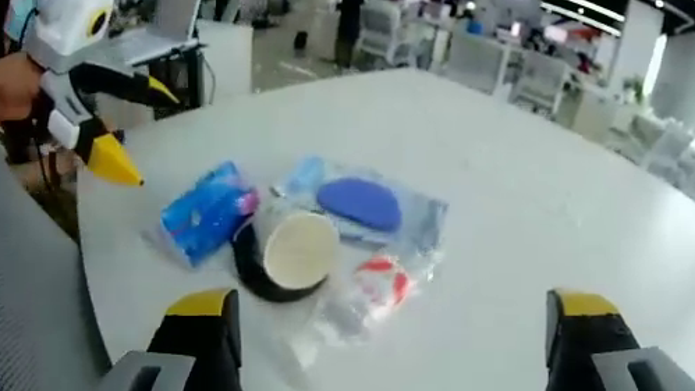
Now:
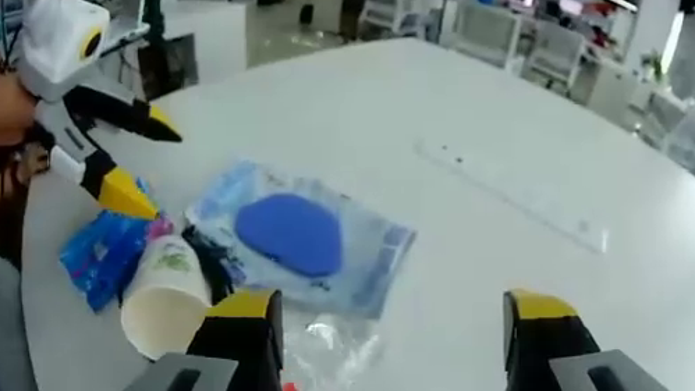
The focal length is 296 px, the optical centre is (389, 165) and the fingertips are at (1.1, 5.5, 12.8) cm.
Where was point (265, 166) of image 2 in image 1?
[329, 158]
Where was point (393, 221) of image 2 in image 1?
[431, 196]
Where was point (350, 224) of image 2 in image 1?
[402, 197]
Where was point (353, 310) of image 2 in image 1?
[415, 247]
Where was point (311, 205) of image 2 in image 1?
[372, 184]
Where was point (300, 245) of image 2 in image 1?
[370, 209]
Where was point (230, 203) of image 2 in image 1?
[311, 183]
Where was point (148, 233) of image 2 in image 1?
[243, 202]
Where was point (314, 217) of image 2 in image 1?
[376, 192]
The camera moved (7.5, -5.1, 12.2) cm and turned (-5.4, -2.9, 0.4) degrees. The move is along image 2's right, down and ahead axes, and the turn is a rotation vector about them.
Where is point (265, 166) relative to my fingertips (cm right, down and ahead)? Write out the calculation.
Match in image 1: (329, 158)
Lens distortion: too large to triangulate
Depth ~ 32.5 cm
Right of the camera ~ -14.5 cm
Down from the camera ~ 0.1 cm
From the fingertips = (right, down, depth) - fingertips = (-14.5, 0.1, 32.5) - (1.1, 5.5, 12.8) = (-15.6, -5.4, 19.7) cm
Is that point where the fingertips would close? no
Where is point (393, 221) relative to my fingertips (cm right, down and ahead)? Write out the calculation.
Match in image 1: (431, 196)
Lens distortion: small
With the camera's turn undone = (431, 196) rotated by (5.4, 2.9, -0.4) degrees = (446, 168)
Shift in x = 446 - 393 = 53 px
Pixels from centre = 446 - 389 = 57 px
Depth = (focal length * move right - pixels from centre * move ahead) / shift = (296 * 7.5 - 57 * 12.2) / 53 = (2220 - 695.4) / 53 = 1524.6 / 53 = 28.8 cm
Right of the camera = (x - centre x) * depth / focal length = (393 - 389) * 28.8 / 296 = 0.4 cm
Down from the camera = (y - centre y) * depth / focal length = (221 - 165) * 28.8 / 296 = 5.4 cm
From the fingertips = (right, down, depth) - fingertips = (0.4, 5.4, 28.8) - (1.1, 5.5, 12.8) = (-0.7, -0.1, 16.0) cm
Is that point where the fingertips would close? no
